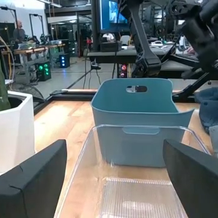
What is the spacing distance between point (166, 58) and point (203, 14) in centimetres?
89.4

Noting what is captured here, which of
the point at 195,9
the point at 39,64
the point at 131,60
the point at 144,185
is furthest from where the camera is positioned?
the point at 39,64

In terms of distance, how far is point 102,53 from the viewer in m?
1.231

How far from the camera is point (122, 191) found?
1.063 ft

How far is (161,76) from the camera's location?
1.142 meters

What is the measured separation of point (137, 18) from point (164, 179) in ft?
1.934

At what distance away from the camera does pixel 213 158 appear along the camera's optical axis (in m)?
0.081

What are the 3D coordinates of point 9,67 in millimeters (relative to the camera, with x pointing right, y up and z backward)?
(-2501, 1063, -4772)

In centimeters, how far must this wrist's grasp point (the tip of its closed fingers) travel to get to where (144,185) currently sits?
26.0

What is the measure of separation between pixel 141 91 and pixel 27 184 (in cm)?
56.4

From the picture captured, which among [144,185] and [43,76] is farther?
[43,76]

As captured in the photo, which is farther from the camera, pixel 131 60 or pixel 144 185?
pixel 131 60

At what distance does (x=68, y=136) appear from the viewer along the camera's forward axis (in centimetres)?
51.3

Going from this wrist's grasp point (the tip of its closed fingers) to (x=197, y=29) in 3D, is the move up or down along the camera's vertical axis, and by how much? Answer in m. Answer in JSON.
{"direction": "up", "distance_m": 0.220}

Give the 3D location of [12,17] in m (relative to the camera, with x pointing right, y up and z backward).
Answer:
(-2.504, 2.378, -4.931)

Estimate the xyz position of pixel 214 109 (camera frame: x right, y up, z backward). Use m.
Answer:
(0.276, -0.001, -0.537)

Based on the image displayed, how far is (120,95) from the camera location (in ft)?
1.962

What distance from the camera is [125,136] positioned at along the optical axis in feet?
1.154

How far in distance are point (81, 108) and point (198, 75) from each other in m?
0.393

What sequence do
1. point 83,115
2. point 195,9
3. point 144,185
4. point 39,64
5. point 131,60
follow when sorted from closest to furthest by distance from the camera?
point 144,185 → point 195,9 → point 83,115 → point 131,60 → point 39,64

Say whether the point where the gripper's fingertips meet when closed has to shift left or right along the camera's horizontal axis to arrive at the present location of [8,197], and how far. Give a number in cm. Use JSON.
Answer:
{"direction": "left", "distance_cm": 2.8}

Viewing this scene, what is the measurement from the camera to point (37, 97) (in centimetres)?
72.9

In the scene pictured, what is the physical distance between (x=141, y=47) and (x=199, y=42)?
24.2 centimetres

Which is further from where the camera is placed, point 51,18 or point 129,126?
point 51,18

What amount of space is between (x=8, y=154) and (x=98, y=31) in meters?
0.983

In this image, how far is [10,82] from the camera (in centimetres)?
452.7

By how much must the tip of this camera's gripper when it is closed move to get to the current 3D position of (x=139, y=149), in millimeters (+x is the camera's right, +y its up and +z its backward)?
(52, -54, -251)
